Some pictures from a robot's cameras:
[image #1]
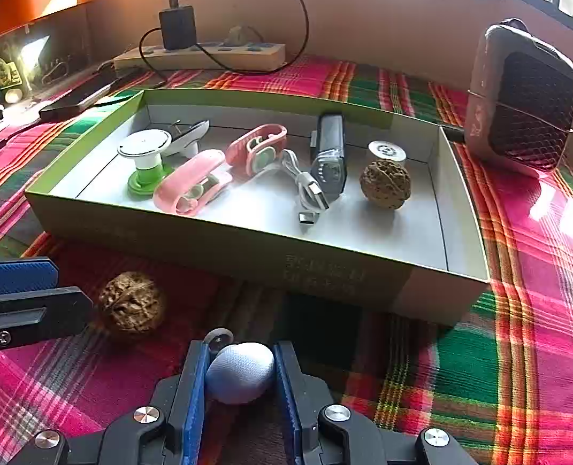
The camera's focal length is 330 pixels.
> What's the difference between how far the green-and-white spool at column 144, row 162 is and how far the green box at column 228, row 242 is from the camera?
5 cm.
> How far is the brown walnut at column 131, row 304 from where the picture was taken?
12 cm.
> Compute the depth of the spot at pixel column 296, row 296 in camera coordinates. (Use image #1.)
15 cm.
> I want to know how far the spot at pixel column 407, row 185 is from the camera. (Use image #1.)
18 cm.
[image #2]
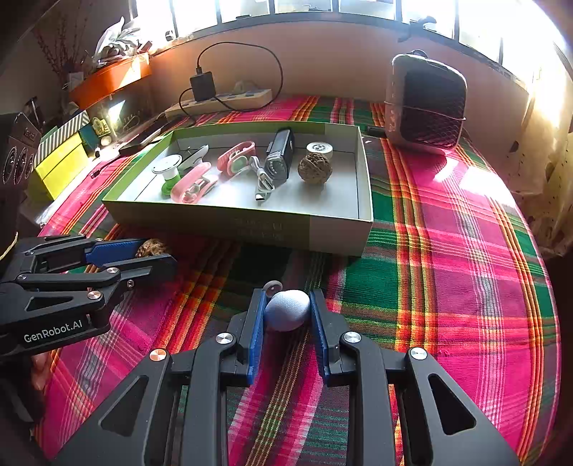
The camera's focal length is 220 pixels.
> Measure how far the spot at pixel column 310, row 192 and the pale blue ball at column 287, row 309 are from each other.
12 cm.
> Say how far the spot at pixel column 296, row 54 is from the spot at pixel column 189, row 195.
43 cm.
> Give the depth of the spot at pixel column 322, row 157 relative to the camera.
18 cm.
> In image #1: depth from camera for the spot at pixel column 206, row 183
19 cm.
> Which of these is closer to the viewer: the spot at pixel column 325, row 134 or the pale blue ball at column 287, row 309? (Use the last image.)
The pale blue ball at column 287, row 309.
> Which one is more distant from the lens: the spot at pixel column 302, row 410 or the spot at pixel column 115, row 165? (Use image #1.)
The spot at pixel column 115, row 165.
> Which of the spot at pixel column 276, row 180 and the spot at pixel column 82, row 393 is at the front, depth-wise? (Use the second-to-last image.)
The spot at pixel column 82, row 393.
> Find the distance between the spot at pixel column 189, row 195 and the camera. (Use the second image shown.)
18 cm.
